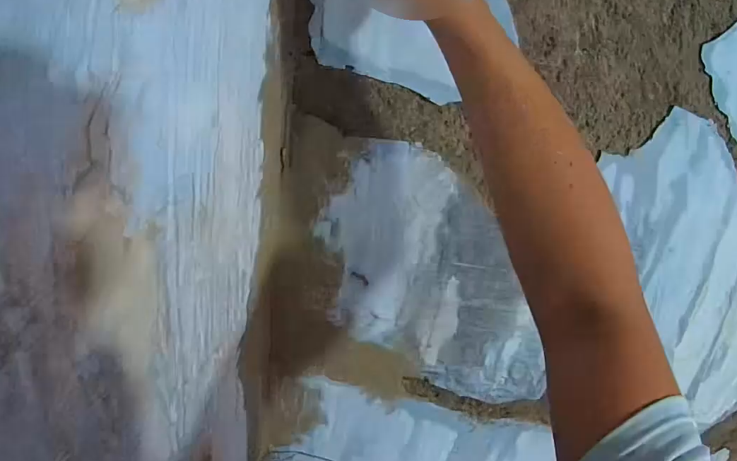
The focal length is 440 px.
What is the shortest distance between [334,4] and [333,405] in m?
0.553

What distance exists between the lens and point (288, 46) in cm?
44.4

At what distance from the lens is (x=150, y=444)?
28.6cm

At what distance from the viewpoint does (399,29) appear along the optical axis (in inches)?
16.75

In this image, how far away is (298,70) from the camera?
45.4 centimetres

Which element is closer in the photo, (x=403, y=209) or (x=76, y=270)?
(x=76, y=270)

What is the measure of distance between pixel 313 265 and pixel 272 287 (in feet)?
0.226

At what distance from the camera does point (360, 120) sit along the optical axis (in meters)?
0.478

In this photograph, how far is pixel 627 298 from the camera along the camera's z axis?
0.231 meters

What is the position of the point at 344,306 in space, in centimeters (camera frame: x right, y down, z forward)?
(-3.0, 9.8, 55.9)

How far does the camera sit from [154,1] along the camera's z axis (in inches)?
7.89

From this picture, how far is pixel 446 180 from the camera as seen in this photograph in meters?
0.487

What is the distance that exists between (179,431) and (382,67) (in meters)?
0.421

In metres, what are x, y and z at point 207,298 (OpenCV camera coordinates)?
(-0.143, 0.061, 0.367)

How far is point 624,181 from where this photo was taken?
1.496ft

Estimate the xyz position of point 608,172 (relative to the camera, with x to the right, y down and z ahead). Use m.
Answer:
(0.286, -0.067, 0.455)

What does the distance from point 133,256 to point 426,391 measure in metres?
0.477

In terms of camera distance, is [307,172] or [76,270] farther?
[307,172]

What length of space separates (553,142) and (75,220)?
0.898 ft

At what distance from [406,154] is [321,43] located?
0.156 metres
